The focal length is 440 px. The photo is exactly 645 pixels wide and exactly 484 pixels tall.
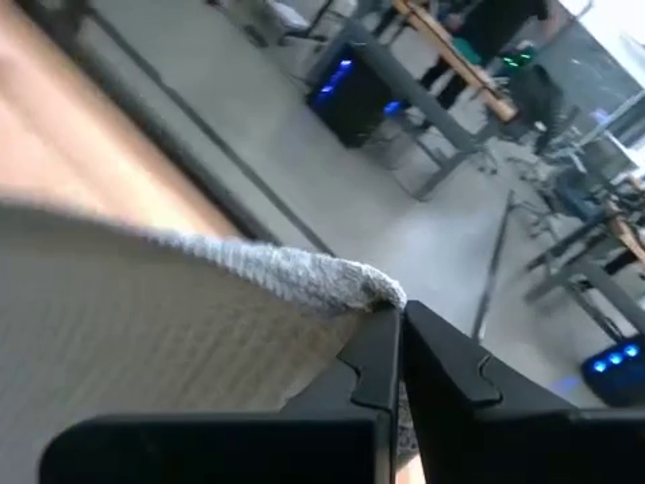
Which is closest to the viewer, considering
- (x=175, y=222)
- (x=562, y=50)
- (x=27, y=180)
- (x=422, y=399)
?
(x=422, y=399)

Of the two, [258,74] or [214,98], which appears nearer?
[214,98]

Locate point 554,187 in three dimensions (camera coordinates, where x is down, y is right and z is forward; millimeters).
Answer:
(-431, 1833, 3312)

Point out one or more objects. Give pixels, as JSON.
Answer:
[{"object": "towel", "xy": [375, 291]}]

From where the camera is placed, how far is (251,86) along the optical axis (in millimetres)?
2466

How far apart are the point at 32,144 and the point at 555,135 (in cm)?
346.8

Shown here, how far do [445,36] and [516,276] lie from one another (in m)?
1.644

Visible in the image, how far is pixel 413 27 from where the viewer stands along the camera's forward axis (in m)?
2.593

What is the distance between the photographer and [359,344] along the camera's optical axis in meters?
0.079

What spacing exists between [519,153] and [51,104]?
3586mm

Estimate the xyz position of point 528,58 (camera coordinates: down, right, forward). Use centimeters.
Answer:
(-116.6, 131.1, 267.1)

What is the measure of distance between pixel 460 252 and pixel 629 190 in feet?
4.755

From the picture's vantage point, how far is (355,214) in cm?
226.3

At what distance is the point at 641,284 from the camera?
2572 mm

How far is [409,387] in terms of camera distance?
89 mm

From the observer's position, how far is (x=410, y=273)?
221.5cm

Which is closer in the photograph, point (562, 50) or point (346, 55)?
point (346, 55)

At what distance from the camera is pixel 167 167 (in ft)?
1.625
